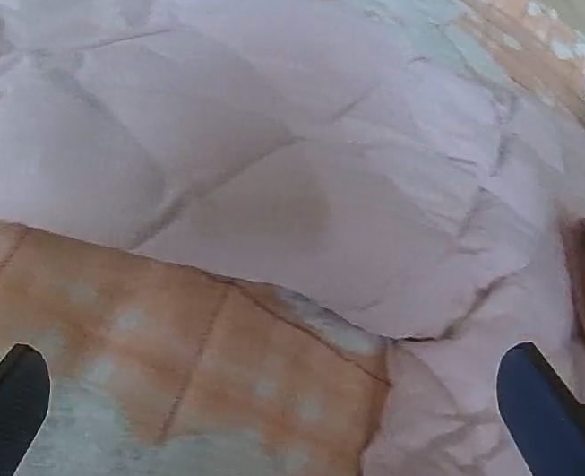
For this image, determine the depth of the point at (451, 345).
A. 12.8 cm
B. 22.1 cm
B
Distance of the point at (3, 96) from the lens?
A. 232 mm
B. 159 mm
B
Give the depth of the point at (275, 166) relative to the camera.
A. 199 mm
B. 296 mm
A
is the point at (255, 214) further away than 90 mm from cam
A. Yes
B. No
A
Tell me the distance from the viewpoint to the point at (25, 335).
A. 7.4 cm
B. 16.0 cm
B
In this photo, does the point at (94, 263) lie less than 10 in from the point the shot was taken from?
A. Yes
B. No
A
